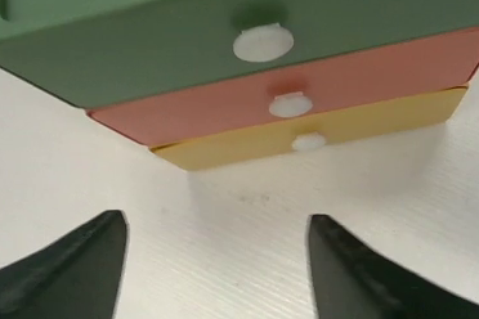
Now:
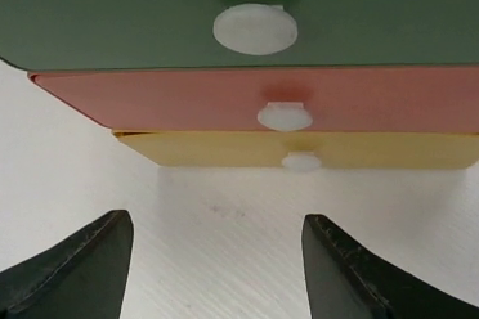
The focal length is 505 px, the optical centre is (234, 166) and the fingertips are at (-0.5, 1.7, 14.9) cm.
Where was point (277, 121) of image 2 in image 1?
[285, 109]
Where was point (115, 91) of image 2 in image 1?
[155, 112]
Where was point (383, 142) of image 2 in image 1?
[372, 111]
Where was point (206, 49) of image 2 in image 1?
[225, 64]
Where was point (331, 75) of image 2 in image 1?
[321, 65]
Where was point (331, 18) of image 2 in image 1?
[317, 24]
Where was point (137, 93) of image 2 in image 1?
[172, 109]
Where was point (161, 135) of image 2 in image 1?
[190, 143]
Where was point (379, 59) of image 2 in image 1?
[355, 46]
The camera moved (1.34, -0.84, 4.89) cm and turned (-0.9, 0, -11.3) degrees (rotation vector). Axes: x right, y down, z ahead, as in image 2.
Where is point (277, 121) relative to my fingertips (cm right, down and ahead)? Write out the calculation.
In image 1: (285, 109)
Lens distortion: small
Corrected for the turn = (285, 109) rotated by (0.9, 0, 11.3) degrees = (296, 112)
Parallax in x = 296 - 277 = 19 px
Pixels from centre = 296 - 234 = 62 px
Depth = (focal length · move right - pixels from centre · move ahead) / parallax = (505 · 1.34 - 62 · 4.89) / 19 = (676.7 - 303.18) / 19 = 373.52 / 19 = 19.7 cm
Right of the camera = (x - centre x) · depth / focal length = (277 - 234) · 19.7 / 505 = 1.7 cm
Down from the camera = (y - centre y) · depth / focal length = (121 - 166) · 19.7 / 505 = -1.8 cm
Offset = (right, down, depth) - fingertips = (1.7, -1.8, 19.7) - (-0.5, 1.7, 14.9) = (2.2, -3.5, 4.8) cm
Between the fingers? no
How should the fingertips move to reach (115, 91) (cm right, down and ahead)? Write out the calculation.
In image 1: (155, 112)
Lens distortion: small
Corrected for the turn = (155, 112) rotated by (0.9, 0, 11.3) degrees = (168, 90)
Parallax in x = 168 - 115 = 53 px
Pixels from centre = 168 - 234 = -66 px
Depth = (focal length · move right - pixels from centre · move ahead) / parallax = (505 · 1.34 - (-66) · 4.89) / 53 = (676.7 - (-322.74)) / 53 = 999.44 / 53 = 18.9 cm
Right of the camera = (x - centre x) · depth / focal length = (115 - 234) · 18.9 / 505 = -4.5 cm
Down from the camera = (y - centre y) · depth / focal length = (91 - 166) · 18.9 / 505 = -2.8 cm
Offset = (right, down, depth) - fingertips = (-4.5, -2.8, 18.9) - (-0.5, 1.7, 14.9) = (-4.0, -4.5, 4.0) cm
Between the fingers? no
